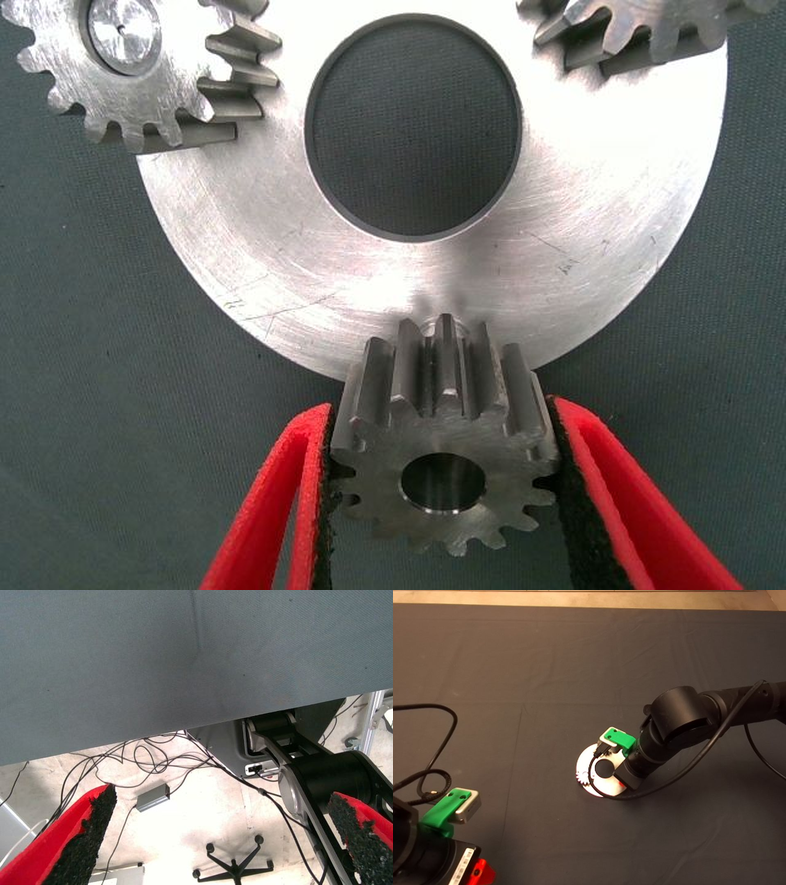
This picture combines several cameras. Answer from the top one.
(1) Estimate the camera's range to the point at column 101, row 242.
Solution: 13.1 centimeters.
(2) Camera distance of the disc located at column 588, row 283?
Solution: 11.6 centimeters.
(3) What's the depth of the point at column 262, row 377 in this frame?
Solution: 14.2 centimeters.
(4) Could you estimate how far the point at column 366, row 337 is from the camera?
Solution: 12.7 centimeters.
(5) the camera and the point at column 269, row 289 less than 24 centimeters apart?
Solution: Yes.
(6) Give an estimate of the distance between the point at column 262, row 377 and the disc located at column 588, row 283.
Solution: 9.5 centimeters.
